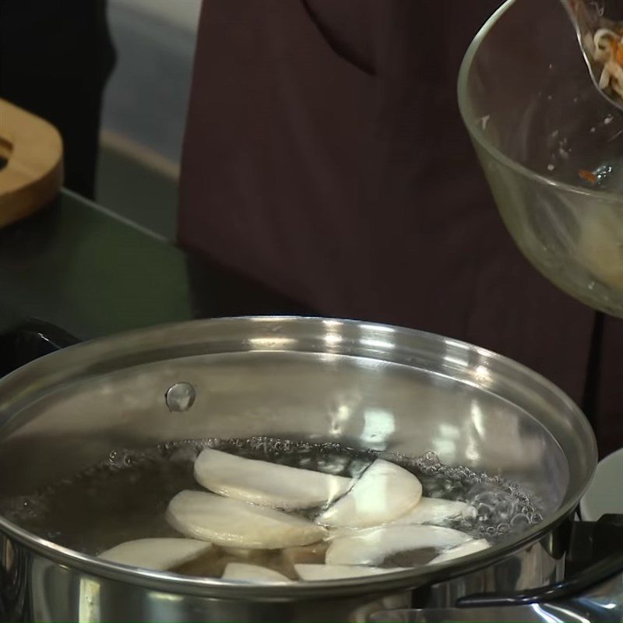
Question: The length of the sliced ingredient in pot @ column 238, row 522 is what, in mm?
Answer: Around 72 mm long.

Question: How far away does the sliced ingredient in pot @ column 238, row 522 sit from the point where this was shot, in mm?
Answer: Close to 797 mm.

